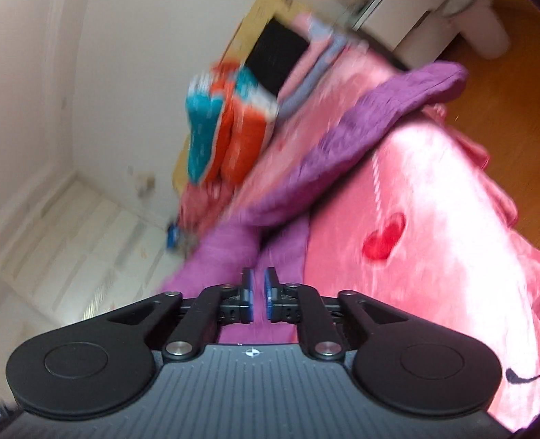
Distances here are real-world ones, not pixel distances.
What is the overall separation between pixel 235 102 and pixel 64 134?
227.9cm

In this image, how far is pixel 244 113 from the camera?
1068 mm

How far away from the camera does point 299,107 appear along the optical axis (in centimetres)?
101.8

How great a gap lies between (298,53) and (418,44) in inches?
23.01

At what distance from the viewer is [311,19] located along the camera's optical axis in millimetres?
839

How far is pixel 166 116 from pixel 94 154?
3.784ft

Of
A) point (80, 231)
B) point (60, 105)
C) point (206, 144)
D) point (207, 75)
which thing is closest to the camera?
point (207, 75)

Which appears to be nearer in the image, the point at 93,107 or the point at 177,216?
the point at 93,107

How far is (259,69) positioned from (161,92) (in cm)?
96.9

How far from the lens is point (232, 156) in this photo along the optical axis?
1294mm

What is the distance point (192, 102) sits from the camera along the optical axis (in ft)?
3.251

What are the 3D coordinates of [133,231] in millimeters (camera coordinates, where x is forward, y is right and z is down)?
(2556, -1522, 135)

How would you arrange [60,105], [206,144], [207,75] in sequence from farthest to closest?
[60,105]
[206,144]
[207,75]

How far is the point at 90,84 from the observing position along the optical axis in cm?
158.7

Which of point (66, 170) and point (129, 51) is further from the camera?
point (66, 170)

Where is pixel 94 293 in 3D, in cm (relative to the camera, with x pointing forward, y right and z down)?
(198.7, -171.3, 73.3)

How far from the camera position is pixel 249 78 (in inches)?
42.16

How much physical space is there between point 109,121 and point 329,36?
78.64 inches

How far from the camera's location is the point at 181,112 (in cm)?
172.8

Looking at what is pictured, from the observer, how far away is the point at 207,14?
116.4 centimetres

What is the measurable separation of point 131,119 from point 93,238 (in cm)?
135.4

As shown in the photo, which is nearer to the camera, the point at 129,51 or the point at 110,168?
the point at 129,51

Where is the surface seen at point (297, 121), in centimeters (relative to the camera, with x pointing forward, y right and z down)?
(91.9, 10.7, -37.4)
